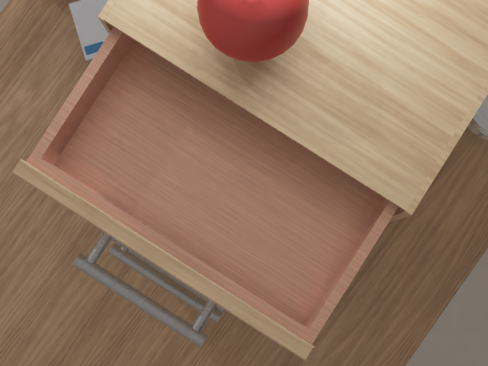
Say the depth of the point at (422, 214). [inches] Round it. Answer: 51 inches
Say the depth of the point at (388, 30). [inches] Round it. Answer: 35 inches
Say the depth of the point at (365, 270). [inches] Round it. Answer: 51 inches
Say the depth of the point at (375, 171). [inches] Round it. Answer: 35 inches
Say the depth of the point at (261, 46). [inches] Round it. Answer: 33 inches
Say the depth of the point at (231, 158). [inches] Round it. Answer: 38 inches
